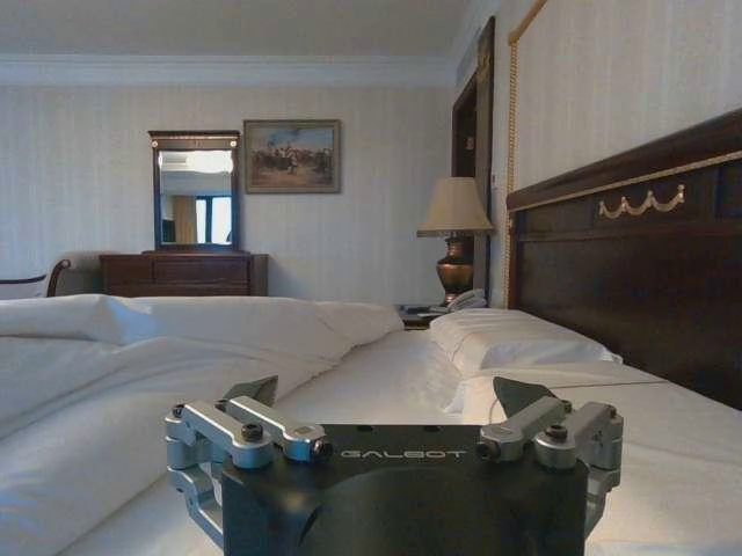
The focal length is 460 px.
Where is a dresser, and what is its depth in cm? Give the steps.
Pixel: (153, 272)
Opposite edges: (102, 275), (267, 272)
Span in pixels = √((267 - 102)² + (275 - 272)²) = 165 px
True span ≈ 120.1 cm
Depth = focal length × true span / span in pixels = 460 × 120.1 / 165 = 334.8 cm
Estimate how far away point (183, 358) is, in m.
0.838
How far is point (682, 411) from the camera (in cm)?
69.9
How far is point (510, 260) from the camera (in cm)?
203.8
